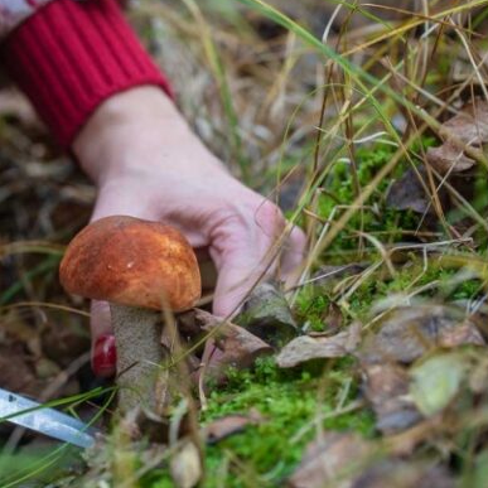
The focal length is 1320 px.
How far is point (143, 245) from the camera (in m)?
0.614
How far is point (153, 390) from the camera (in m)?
0.646
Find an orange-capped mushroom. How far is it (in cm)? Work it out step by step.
Location: (135, 296)
Endpoints: (122, 216), (153, 410)
Size in the image = sqrt((153 - 122)^2 + (410 - 216)^2) = 196 px
Physical size: about 9.2 cm
Distance from the camera = focal length * physical size / size in the image = 1320 * 9.2 / 196 = 62.0 cm
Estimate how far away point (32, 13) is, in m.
0.875
